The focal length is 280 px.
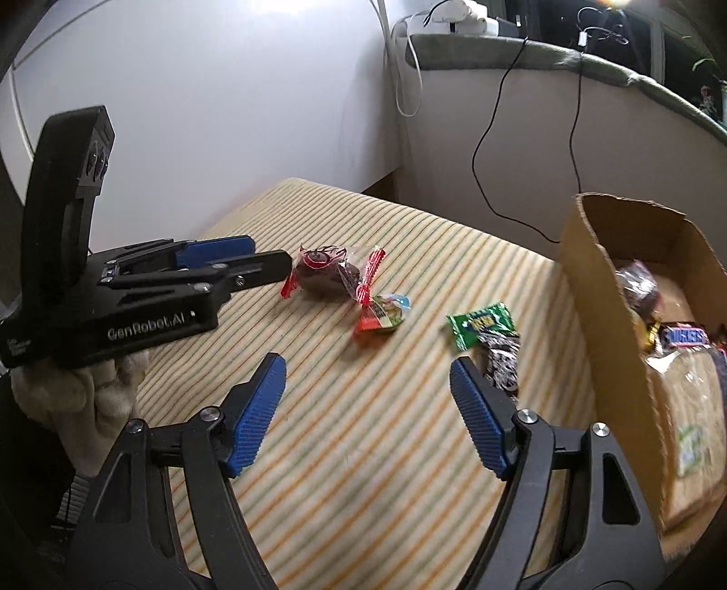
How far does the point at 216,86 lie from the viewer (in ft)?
0.857

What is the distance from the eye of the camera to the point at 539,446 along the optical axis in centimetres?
5.5

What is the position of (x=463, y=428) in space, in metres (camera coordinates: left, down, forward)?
(-0.056, 0.081, 0.138)

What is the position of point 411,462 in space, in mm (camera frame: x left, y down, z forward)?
(-25, 97, 131)

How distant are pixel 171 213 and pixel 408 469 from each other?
38.7 cm

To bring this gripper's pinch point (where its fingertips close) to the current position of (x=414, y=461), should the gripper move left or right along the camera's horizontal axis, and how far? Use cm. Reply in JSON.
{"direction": "right", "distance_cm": 2.5}

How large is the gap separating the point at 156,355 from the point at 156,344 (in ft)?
0.563

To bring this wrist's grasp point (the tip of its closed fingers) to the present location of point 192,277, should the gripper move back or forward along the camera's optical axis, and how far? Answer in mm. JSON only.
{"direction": "back", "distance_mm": 22}

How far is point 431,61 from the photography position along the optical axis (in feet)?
1.287

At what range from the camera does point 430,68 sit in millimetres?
403

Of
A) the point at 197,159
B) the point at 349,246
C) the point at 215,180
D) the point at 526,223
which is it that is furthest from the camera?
the point at 526,223

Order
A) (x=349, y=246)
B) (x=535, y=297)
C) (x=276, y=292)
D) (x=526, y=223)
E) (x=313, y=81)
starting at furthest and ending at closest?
(x=526, y=223) > (x=313, y=81) > (x=349, y=246) > (x=276, y=292) > (x=535, y=297)

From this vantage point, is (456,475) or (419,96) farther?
(419,96)

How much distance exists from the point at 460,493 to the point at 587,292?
0.154m

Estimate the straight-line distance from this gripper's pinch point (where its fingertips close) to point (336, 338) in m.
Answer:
0.068

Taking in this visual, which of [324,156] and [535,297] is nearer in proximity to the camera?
[535,297]

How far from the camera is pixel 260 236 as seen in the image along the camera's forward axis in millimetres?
294

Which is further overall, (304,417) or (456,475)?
(304,417)

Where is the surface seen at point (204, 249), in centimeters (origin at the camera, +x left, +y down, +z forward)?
(10.9, -2.5, 16.6)

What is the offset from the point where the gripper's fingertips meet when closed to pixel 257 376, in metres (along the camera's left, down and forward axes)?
(0.040, -0.004, -0.037)

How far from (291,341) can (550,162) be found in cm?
49.4

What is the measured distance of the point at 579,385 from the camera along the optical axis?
13.4 centimetres

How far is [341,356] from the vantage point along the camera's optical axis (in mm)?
184

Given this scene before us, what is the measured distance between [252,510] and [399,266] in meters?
0.211

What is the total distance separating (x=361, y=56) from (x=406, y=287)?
1.561 feet

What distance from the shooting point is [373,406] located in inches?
6.19

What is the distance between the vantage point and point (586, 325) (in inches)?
5.94
